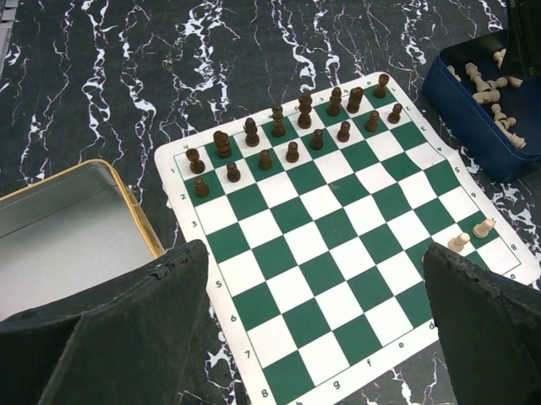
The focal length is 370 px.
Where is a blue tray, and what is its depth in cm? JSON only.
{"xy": [532, 103], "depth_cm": 51.3}
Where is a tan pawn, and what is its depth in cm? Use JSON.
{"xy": [483, 228], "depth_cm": 40.4}
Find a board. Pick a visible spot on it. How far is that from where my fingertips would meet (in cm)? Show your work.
Where the fingertips would meet: at (314, 249), depth ≈ 14.9 cm
Board: at (318, 231), depth ≈ 40.0 cm
Forward = object depth - fingertip depth = 40.0 - 14.9 = 25.1 cm
Right of the fingertips ≈ 0.0 cm
Down from the fingertips ≈ 1.0 cm
Total distance = √(forward² + right² + down²) = √(25.1² + 0.0² + 1.0²) = 25.1 cm
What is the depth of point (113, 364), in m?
0.081
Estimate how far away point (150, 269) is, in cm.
10.7
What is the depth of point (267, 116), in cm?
46.6
